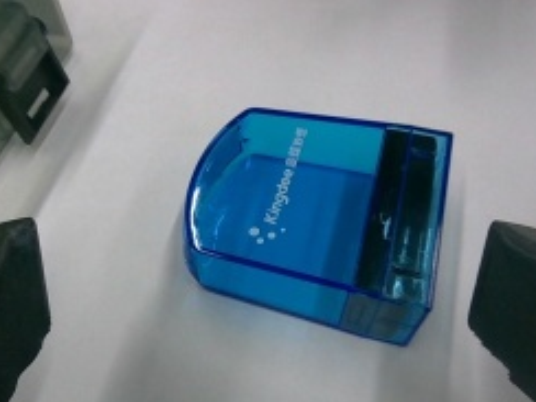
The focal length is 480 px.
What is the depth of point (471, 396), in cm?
10.5
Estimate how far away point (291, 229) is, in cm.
11.1
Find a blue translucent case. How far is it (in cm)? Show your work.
Position in the image: (317, 190)
Endpoints: (185, 208), (438, 239)
Size in pixels = √((438 - 185)² + (239 - 208)²) = 255 px
True size ≈ 5.7 cm
Distance from the camera = focal length × true size / size in pixels = 480 × 5.7 / 255 = 10.7 cm
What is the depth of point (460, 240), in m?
0.124
